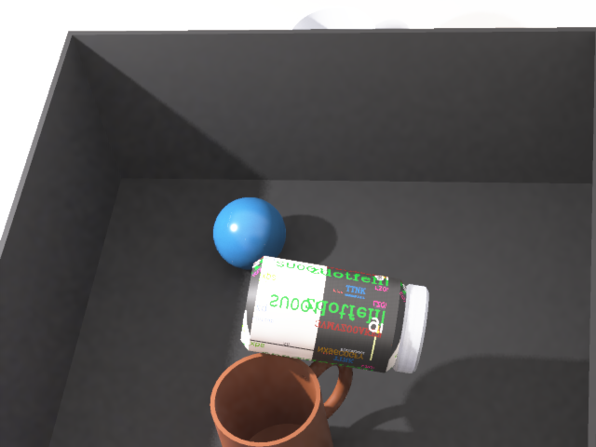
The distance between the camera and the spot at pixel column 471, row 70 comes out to 44.7 inches.
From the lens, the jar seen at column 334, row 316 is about 39.3 inches away.
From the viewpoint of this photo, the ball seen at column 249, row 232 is 45.9 inches away.
